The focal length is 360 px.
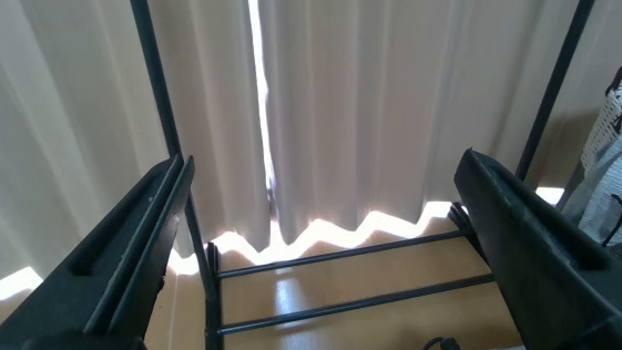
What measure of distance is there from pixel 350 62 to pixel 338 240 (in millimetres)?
513

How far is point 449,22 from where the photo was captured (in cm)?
78.1

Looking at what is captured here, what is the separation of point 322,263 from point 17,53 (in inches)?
32.27

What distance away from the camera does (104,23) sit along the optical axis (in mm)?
661

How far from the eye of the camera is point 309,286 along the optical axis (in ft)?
3.089

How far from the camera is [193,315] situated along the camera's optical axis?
87.3 centimetres

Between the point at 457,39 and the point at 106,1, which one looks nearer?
the point at 106,1

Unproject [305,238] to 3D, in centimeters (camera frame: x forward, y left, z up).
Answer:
(105.6, 1.6, -18.5)

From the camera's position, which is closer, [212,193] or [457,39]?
[457,39]

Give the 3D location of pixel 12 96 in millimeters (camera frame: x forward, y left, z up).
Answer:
(724, 616, 162)

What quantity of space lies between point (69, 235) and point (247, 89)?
0.641 m

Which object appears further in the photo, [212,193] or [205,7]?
[212,193]

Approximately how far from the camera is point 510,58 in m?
0.881

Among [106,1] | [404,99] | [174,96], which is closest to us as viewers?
[106,1]

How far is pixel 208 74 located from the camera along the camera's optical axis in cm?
78.6

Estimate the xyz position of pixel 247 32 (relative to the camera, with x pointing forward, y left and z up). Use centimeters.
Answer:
(70.4, 12.3, 27.7)

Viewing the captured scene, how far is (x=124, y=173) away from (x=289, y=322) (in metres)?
0.532

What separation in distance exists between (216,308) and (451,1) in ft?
2.805

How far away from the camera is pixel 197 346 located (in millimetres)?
806

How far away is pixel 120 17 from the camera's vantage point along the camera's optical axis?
0.637m

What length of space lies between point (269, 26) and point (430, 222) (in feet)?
2.458

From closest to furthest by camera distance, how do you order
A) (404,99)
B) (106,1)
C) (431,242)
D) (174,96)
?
(106,1) → (174,96) → (404,99) → (431,242)

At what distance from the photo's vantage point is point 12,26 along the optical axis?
618 mm
